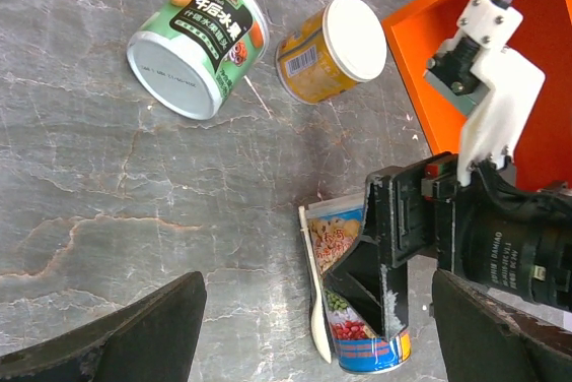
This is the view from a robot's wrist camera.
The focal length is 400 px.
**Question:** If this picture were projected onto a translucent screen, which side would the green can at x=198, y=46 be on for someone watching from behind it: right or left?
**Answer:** right

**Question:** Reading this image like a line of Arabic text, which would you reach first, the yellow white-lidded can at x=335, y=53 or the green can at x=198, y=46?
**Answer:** the yellow white-lidded can

